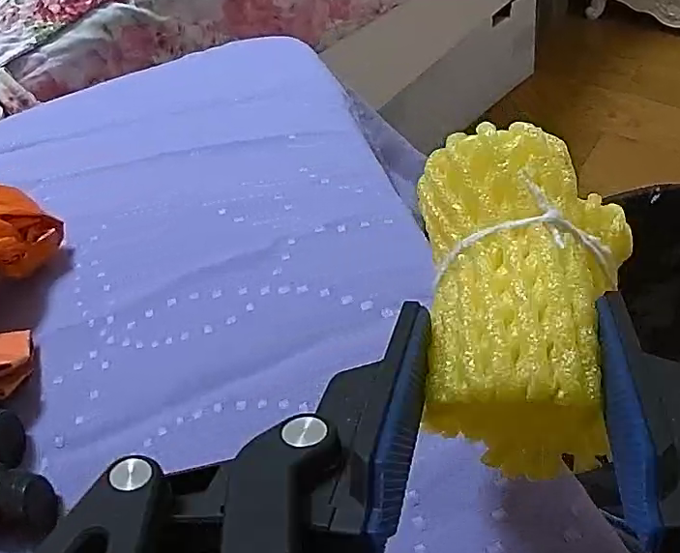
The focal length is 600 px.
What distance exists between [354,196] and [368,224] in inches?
0.69

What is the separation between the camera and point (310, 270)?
0.215 metres

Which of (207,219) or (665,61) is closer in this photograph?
(207,219)

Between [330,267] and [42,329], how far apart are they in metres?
0.124

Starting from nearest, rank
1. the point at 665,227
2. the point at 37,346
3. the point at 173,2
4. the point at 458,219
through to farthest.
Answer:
the point at 458,219 → the point at 37,346 → the point at 665,227 → the point at 173,2

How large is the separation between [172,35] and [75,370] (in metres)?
0.479

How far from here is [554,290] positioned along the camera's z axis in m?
0.111

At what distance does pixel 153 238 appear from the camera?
244 millimetres

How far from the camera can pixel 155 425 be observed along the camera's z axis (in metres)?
0.186

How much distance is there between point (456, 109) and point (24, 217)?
3.575 feet

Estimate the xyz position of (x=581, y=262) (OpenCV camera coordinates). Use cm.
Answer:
(5.0, -0.2, 11.6)

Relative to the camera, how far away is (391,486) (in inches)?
3.26

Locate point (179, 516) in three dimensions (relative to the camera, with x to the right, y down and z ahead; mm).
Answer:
(-25, 34, 78)

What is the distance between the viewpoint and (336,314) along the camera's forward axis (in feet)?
0.656

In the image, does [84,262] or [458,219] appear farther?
[84,262]

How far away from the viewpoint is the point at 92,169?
288mm

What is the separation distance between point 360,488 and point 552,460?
0.172 feet

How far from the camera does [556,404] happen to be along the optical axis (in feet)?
0.326

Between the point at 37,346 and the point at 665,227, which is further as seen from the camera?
the point at 665,227

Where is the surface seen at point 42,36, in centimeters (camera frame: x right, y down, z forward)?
(-30.4, -20.7, 49.1)

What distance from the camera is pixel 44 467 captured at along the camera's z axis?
0.181m

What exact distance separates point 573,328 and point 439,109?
3.634ft

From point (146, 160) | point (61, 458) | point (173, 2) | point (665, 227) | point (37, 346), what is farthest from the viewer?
point (173, 2)
